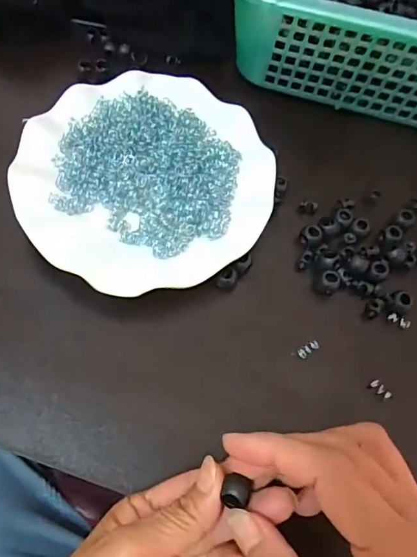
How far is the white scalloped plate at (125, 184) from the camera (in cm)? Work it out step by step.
Edges: (6, 181), (276, 181)
Physical size: about 19.8 cm
Size in pixels = 276 - 6 = 270 px
Focal length: about 460 px
Distance from the camera = focal length * physical size / size in pixels = 460 * 19.8 / 270 = 33.7 cm
